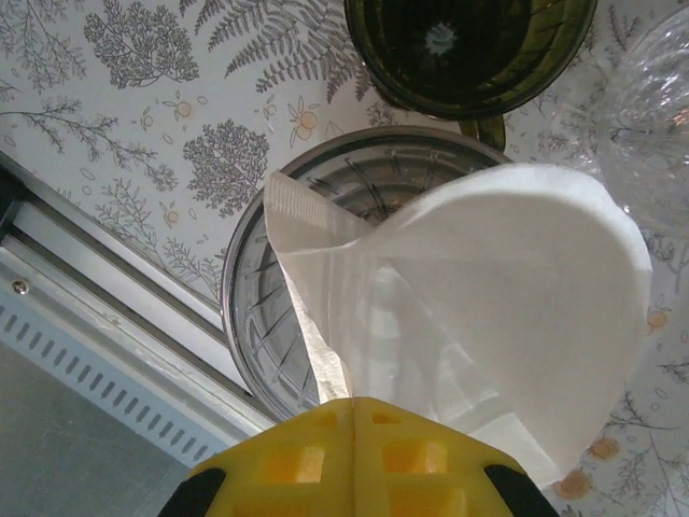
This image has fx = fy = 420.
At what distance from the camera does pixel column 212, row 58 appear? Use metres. Roughly 0.263 m from the viewpoint.
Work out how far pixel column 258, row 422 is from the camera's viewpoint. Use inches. That's 12.9 in.
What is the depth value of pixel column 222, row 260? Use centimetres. Around 29.6 cm.
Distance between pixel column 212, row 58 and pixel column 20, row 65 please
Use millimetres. 127 mm
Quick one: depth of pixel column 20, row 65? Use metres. It's 0.270 m away.
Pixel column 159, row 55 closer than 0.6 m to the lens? yes
